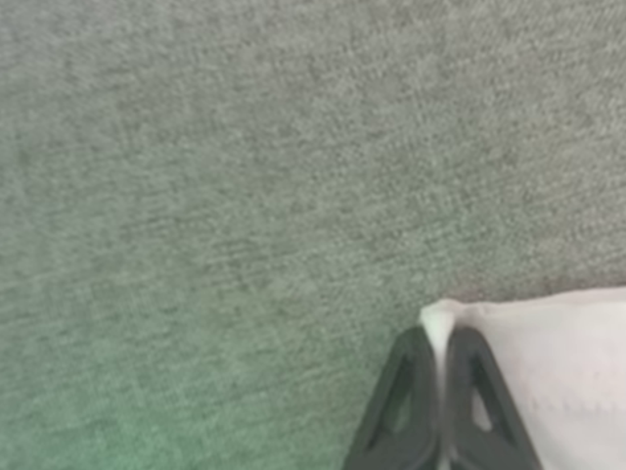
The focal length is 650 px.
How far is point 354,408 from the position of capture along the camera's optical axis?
0.327ft

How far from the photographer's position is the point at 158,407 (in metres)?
0.10

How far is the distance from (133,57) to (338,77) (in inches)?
1.23

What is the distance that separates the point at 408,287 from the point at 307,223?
0.060ft

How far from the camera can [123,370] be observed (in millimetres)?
105

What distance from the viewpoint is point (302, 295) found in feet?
0.33

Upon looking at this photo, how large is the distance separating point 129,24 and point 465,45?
0.170 feet

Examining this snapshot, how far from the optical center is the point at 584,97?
97mm

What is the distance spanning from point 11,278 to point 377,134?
59 mm

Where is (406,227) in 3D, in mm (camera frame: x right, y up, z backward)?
(15, 1, -100)

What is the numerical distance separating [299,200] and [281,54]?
0.02 meters

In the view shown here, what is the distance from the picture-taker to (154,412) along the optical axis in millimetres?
104

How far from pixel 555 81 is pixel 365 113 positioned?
30 millimetres

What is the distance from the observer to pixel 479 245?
9.9cm

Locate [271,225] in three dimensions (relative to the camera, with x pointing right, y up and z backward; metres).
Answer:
(-0.006, 0.001, -0.103)

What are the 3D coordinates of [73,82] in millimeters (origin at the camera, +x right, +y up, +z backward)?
(-35, 23, -108)

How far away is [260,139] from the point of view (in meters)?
0.10

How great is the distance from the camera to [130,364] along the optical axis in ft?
0.34
